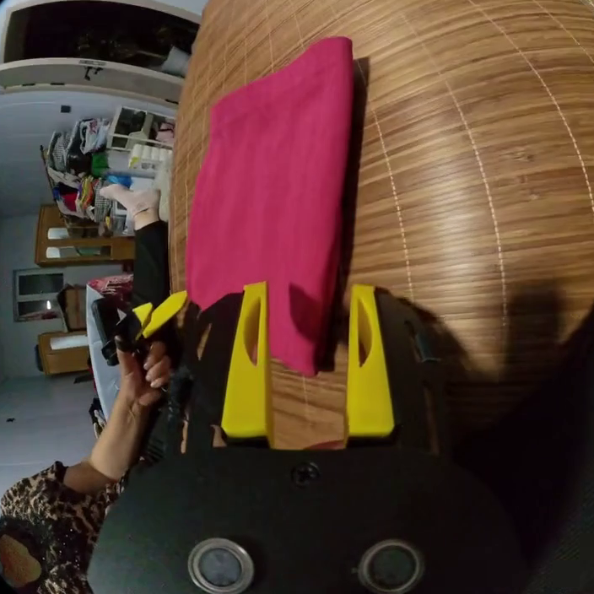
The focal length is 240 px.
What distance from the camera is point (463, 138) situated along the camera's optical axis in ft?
0.415

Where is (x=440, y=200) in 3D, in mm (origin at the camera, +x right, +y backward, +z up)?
(109, -151, 74)

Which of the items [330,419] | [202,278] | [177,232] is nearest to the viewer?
[330,419]

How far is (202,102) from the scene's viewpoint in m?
0.447

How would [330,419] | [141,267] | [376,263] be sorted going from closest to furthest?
[376,263]
[330,419]
[141,267]

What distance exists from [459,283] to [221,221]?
33.4cm

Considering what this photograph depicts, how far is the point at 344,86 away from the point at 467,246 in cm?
18.2

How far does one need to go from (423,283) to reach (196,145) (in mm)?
556

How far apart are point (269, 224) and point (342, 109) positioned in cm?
15.1

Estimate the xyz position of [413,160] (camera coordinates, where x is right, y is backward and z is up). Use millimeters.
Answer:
(94, -159, 112)

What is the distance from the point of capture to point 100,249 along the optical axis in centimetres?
371.5

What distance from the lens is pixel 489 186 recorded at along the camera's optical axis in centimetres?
12.2

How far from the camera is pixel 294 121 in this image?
225 millimetres

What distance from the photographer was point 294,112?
223mm

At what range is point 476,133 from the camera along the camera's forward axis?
118 millimetres

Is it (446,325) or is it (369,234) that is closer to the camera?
(446,325)

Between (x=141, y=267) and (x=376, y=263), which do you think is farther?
(x=141, y=267)

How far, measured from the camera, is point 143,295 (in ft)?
2.177

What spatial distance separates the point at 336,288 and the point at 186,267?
32.3 cm

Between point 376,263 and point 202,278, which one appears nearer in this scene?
point 376,263

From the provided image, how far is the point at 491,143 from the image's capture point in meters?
0.112

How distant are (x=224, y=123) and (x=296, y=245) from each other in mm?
268

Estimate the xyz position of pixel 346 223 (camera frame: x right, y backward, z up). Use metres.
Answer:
(0.046, -0.212, 0.070)
